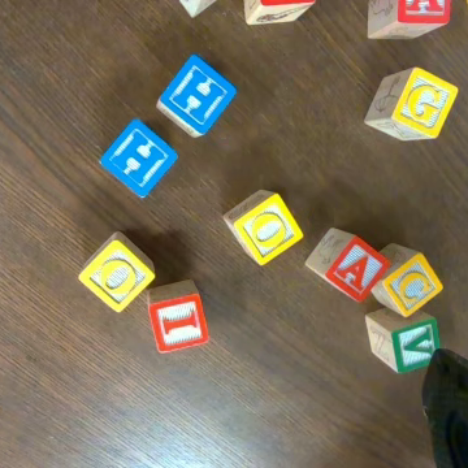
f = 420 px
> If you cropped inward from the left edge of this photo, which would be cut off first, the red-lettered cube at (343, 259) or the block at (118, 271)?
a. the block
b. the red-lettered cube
a
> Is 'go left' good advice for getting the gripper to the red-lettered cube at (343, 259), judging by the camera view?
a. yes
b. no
b
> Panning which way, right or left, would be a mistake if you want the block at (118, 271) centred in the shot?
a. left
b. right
b
